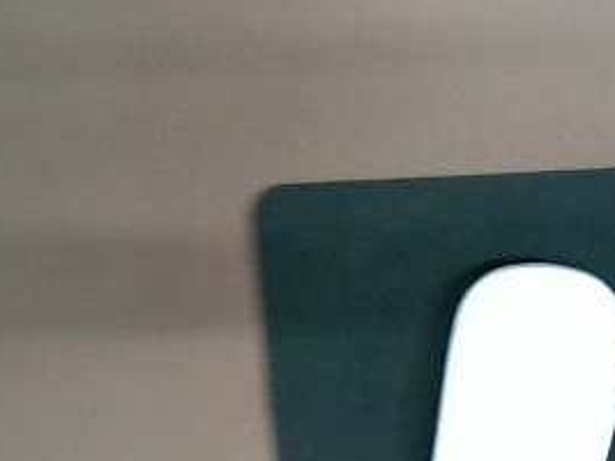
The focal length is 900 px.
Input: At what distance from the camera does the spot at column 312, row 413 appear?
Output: 31.3 centimetres
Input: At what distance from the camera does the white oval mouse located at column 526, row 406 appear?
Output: 29.0 centimetres
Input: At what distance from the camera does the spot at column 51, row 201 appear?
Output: 28.7 centimetres
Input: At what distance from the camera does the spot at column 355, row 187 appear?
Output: 28.1 centimetres
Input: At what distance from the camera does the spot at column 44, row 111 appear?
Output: 27.5 centimetres
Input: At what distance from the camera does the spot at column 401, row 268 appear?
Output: 29.1 centimetres
